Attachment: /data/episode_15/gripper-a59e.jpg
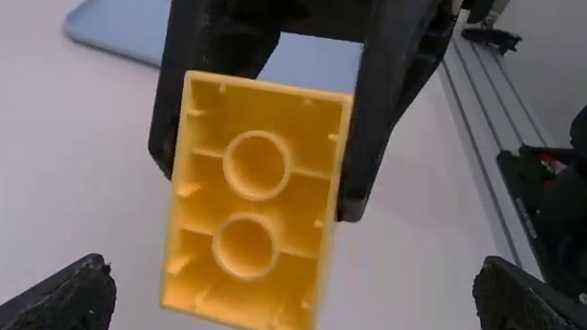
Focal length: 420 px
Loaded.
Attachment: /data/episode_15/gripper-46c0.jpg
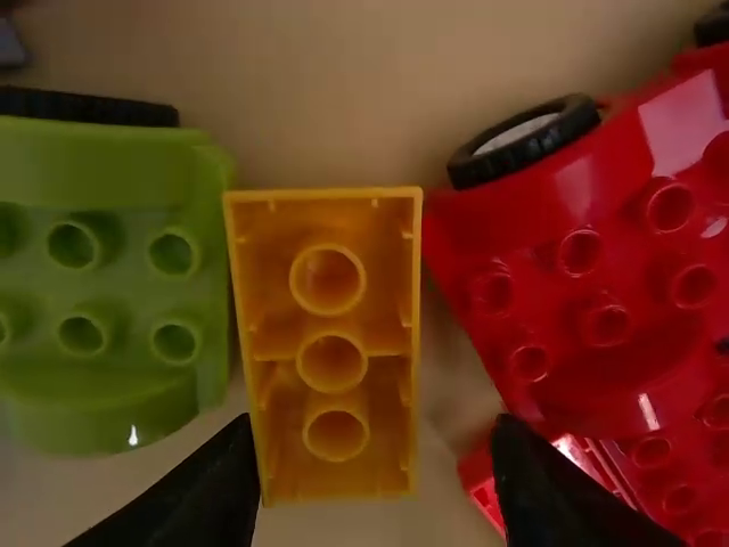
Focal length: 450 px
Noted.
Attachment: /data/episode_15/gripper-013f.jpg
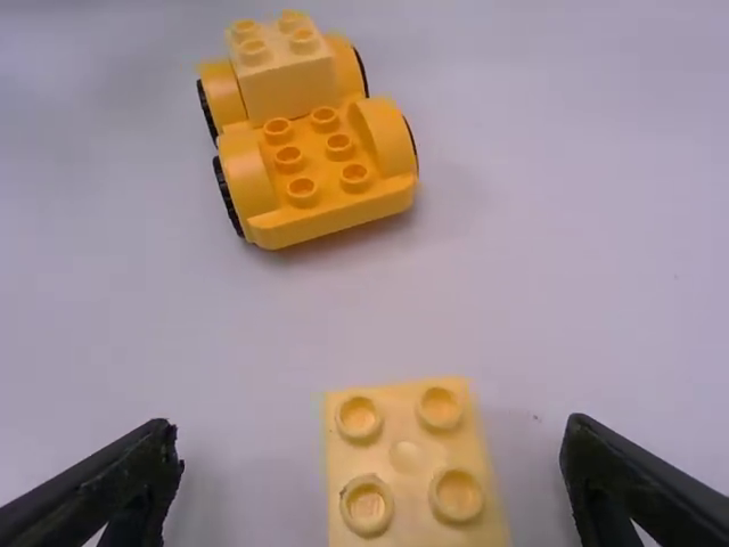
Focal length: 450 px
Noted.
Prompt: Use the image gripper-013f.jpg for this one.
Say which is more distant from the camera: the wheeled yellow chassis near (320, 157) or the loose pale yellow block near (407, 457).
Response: The wheeled yellow chassis.

